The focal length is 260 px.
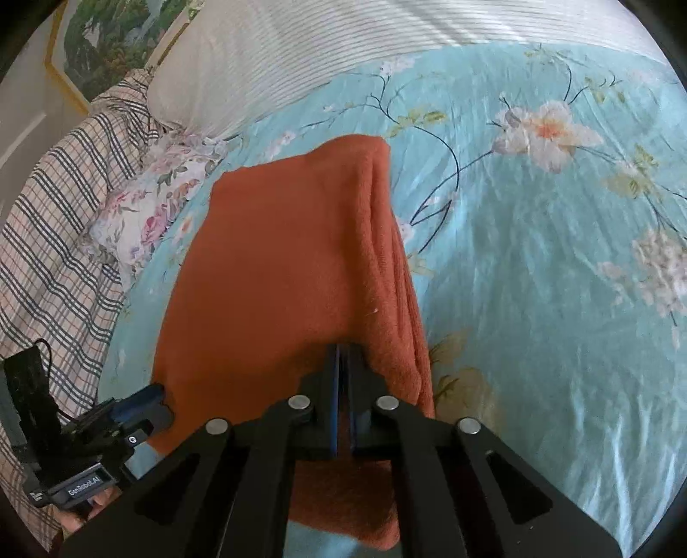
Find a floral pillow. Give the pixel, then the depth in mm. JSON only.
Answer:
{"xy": [145, 214], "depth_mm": 478}

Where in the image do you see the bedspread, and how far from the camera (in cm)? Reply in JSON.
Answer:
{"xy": [558, 279], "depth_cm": 9.4}

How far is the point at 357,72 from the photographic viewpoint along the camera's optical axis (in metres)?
0.34

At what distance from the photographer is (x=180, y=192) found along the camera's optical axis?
50.8 centimetres

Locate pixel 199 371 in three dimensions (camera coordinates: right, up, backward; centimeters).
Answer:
(-9.4, -5.9, -14.9)

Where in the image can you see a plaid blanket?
(56, 206)

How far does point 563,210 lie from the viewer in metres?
0.11

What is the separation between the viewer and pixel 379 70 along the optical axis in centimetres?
31.7

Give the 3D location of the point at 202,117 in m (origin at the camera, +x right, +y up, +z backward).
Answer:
(-0.353, 0.419, -0.505)

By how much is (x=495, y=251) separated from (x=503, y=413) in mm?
87

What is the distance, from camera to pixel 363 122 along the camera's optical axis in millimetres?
279

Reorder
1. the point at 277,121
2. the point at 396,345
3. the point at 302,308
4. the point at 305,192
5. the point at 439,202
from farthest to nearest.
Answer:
the point at 277,121
the point at 305,192
the point at 439,202
the point at 302,308
the point at 396,345

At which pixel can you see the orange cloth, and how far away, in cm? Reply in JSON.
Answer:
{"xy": [279, 257], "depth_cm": 16.5}

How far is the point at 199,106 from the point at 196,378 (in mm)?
644

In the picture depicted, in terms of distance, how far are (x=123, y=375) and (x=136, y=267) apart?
298 mm

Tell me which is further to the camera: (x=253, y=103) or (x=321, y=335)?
(x=253, y=103)

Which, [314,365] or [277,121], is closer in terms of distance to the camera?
[314,365]

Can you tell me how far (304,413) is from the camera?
0.07 m

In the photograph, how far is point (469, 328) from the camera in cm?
11.7

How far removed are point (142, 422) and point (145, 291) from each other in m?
0.37

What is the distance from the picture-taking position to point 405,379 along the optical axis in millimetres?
98
